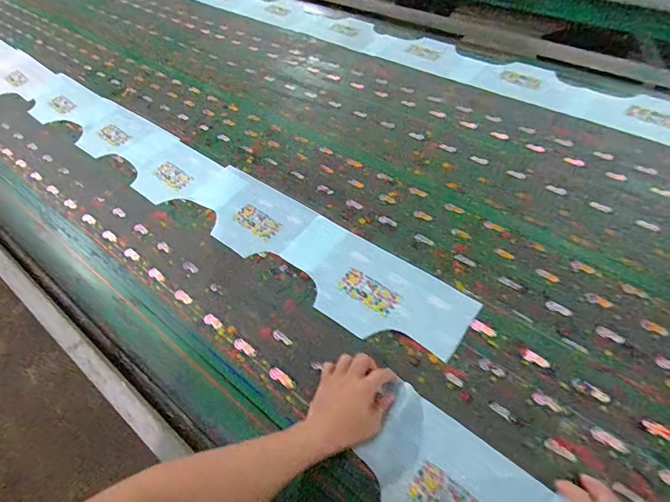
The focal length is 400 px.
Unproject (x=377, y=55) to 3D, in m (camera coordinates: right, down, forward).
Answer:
(0.116, -0.559, 1.167)

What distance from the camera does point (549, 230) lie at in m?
0.77

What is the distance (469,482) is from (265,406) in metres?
0.28

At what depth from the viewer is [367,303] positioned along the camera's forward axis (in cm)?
67.4

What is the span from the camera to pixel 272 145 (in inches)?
36.72

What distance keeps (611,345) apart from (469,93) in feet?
2.19

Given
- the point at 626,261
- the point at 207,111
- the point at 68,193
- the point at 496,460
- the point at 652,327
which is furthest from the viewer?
the point at 207,111

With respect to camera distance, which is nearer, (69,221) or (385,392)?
(385,392)

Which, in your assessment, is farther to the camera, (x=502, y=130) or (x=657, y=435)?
(x=502, y=130)

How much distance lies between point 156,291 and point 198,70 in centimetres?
80.4

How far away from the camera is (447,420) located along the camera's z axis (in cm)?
57.0

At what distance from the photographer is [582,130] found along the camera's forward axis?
93.6 centimetres

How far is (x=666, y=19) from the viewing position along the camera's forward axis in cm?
145.5

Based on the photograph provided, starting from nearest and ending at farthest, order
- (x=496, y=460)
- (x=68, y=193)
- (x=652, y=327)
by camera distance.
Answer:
(x=496, y=460)
(x=652, y=327)
(x=68, y=193)

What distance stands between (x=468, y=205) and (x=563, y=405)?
1.237ft

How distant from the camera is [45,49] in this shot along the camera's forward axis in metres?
1.30

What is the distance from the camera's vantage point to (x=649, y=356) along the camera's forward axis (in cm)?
63.1

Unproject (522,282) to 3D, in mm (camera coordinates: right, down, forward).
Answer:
(304, 52, 704)

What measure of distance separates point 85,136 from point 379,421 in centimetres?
97.2

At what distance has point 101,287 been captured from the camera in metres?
0.69

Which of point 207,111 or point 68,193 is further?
point 207,111

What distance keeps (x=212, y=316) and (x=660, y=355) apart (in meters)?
0.67

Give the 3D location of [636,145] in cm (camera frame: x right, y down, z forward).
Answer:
(61.0, -21.7, 90.5)
